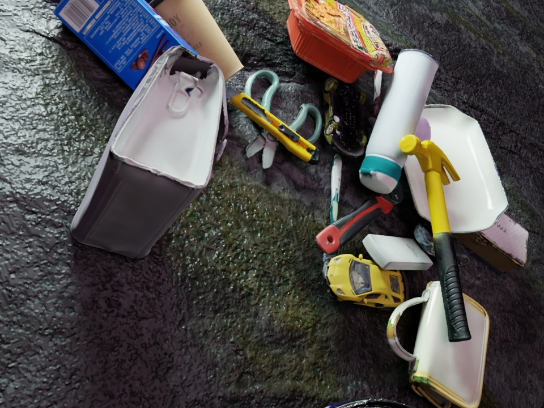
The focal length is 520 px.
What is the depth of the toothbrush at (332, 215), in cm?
76.6
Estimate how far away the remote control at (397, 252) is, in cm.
77.5
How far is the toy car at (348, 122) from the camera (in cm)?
82.7
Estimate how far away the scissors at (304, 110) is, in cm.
76.3
